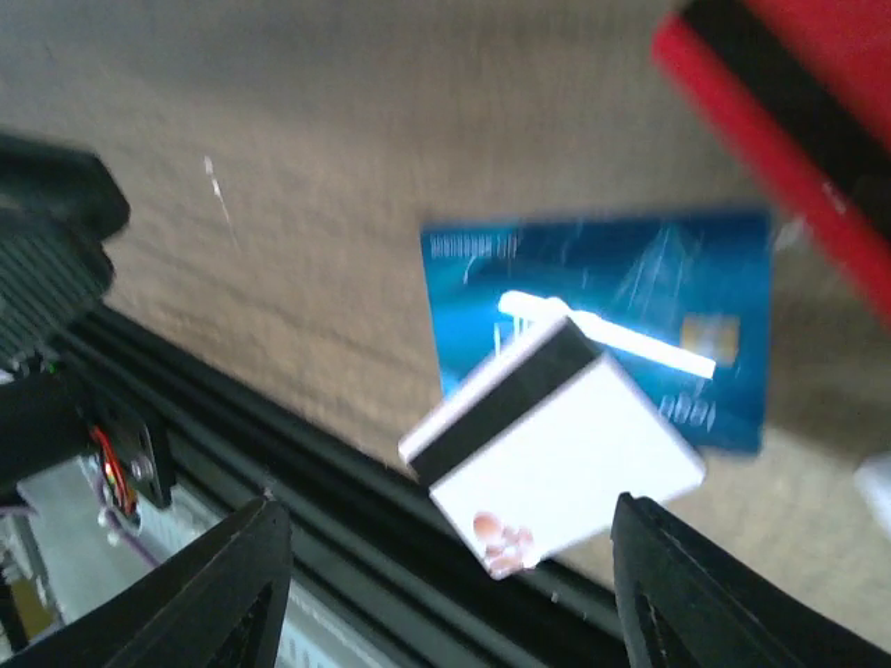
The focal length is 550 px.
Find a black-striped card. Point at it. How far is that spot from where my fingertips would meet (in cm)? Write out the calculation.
Where the fingertips would meet: at (451, 530), depth ≈ 9.5 cm
Black-striped card: at (526, 455), depth ≈ 15.2 cm
Forward = object depth − fingertip depth = 15.2 − 9.5 = 5.7 cm
Right of the fingertips ≈ 2.2 cm
Down from the fingertips ≈ 0.0 cm
Total distance = √(forward² + right² + down²) = √(5.7² + 2.2² + 0.0²) = 6.1 cm
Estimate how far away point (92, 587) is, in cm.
56.5
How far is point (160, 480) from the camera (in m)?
0.32
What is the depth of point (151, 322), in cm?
27.8
